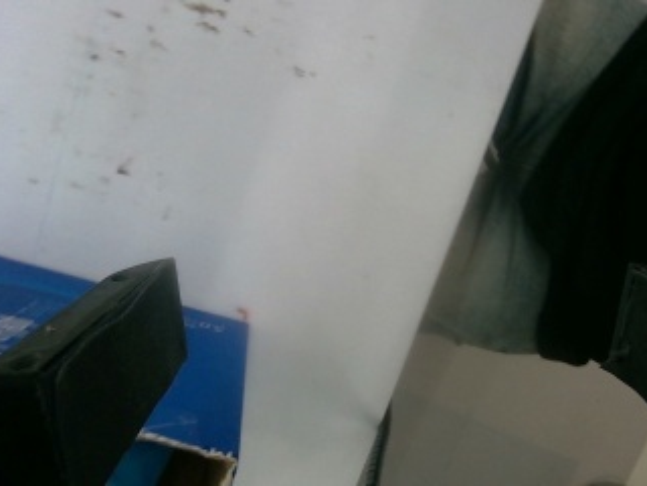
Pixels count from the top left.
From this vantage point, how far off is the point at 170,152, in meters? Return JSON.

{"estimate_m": 0.322}

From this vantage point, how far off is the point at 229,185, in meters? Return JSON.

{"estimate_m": 0.332}

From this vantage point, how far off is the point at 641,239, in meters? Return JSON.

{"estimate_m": 0.414}

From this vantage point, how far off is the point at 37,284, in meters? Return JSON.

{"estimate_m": 0.295}

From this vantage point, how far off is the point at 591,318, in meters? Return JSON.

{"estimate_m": 0.454}

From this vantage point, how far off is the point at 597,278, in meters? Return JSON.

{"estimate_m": 0.441}

